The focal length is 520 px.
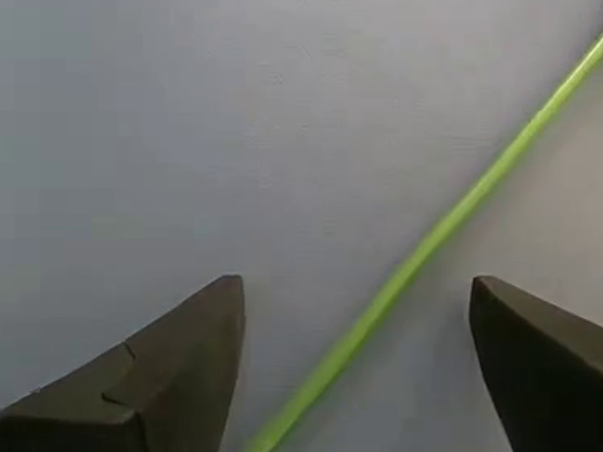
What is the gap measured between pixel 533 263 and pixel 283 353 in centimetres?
5.8

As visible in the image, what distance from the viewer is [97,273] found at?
4.43 inches

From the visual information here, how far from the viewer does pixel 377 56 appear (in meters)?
0.12

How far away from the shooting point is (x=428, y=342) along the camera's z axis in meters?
0.11

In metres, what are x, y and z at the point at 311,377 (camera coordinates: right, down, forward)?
(0.002, 0.031, 0.107)

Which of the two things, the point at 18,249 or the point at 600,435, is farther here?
the point at 18,249

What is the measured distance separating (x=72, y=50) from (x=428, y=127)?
8.6 cm

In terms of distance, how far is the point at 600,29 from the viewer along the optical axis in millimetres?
126

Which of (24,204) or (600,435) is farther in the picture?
(24,204)

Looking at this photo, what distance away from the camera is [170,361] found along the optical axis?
0.227 feet

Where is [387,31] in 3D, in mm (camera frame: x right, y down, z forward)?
(21, -48, 125)

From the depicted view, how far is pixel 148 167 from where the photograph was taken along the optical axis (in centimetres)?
11.8

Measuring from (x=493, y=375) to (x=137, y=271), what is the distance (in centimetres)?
7.5

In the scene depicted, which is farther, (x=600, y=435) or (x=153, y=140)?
(x=153, y=140)

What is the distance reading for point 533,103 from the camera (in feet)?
0.40

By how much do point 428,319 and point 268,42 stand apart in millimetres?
75

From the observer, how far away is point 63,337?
110 millimetres

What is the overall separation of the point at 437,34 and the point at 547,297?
6.7 cm

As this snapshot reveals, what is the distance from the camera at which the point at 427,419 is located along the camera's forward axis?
106 millimetres

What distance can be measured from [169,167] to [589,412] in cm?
9.3

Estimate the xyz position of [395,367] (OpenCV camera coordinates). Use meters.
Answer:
(0.020, 0.029, 0.108)
